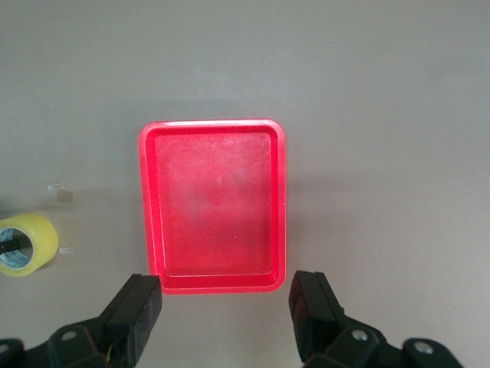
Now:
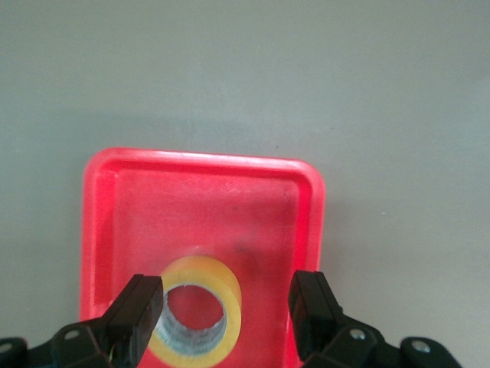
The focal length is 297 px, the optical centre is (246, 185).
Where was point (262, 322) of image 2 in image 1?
[255, 223]
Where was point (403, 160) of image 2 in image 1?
[335, 113]
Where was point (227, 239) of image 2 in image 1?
[228, 173]
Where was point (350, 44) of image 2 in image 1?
[294, 40]
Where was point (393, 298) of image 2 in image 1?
[336, 201]
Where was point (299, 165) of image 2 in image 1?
[268, 122]
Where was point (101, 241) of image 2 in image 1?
[151, 181]
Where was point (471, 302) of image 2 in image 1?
[385, 199]
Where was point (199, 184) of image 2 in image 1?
[208, 140]
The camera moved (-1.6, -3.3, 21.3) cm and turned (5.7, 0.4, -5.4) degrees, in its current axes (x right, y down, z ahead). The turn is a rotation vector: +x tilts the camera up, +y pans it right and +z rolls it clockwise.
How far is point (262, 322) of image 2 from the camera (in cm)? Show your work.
Same point in image 1: (255, 223)
Lens distortion: small
Corrected for the turn = (255, 223) rotated by (-5.7, -0.4, 5.4) degrees = (248, 254)
Disparity in y = 254 - 322 = -68 px
Pixels from centre = 254 - 185 = 69 px
Depth = (focal length · move down - pixels from centre · move ahead) / disparity = (297 · (-3.3) - 69 · 21.3) / (-68) = (-980.1 - 1469.7) / (-68) = -2449.8 / (-68) = 36.0 cm
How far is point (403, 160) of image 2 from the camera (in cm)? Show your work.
Same point in image 1: (335, 113)
Lens distortion: small
Corrected for the turn = (335, 113) rotated by (-5.7, -0.4, 5.4) degrees = (336, 152)
Disparity in x = 336 - 403 = -67 px
Pixels from centre = 336 - 246 = 90 px
Depth = (focal length · move right - pixels from centre · move ahead) / disparity = (297 · (-1.6) - 90 · 21.3) / (-67) = (-475.2 - 1917) / (-67) = -2392.2 / (-67) = 35.7 cm
